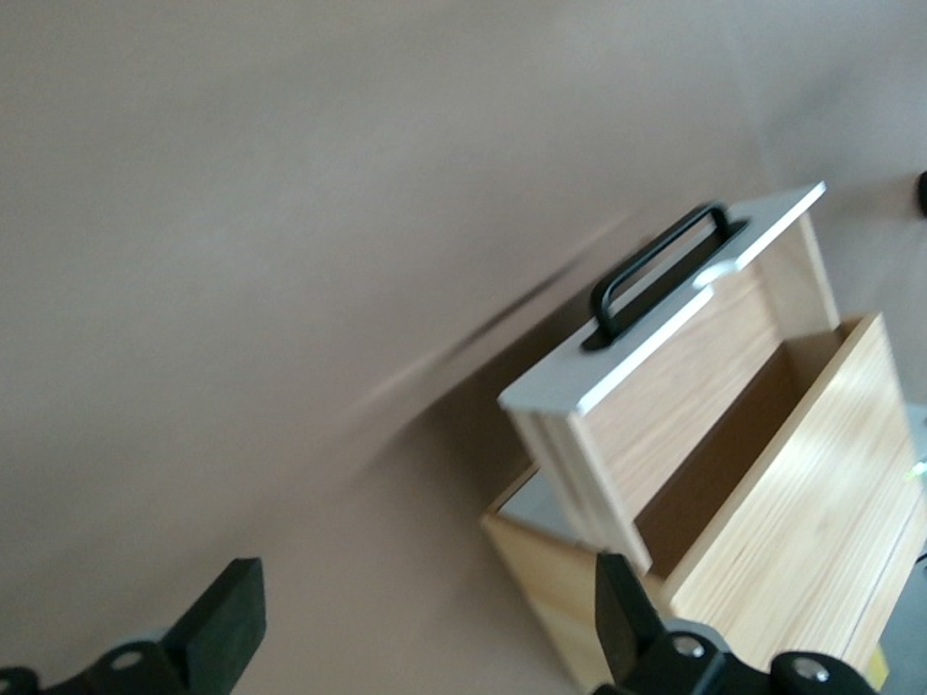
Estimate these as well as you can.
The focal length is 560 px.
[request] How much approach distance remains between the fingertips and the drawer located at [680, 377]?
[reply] That'd be 31 centimeters.
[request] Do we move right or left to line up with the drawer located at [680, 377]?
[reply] From what I can see, right.
